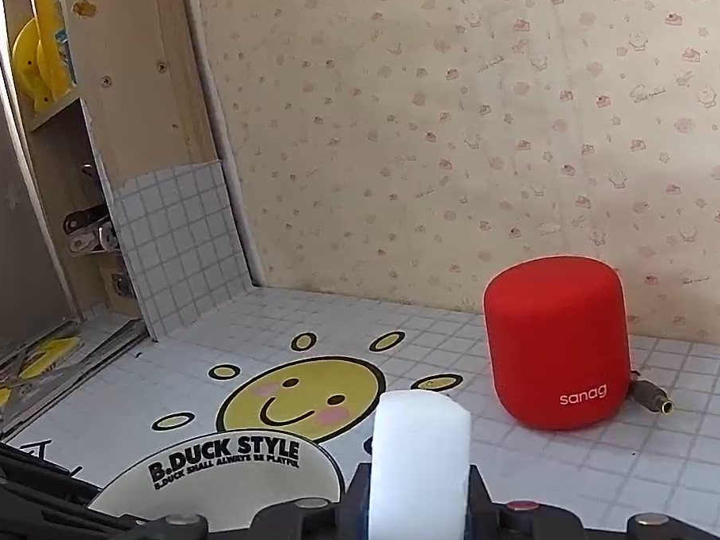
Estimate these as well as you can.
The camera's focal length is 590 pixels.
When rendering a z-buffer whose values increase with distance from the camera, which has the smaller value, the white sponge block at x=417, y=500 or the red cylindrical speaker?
the white sponge block
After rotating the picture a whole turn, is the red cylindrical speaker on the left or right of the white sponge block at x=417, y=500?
right
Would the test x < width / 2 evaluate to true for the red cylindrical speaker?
no
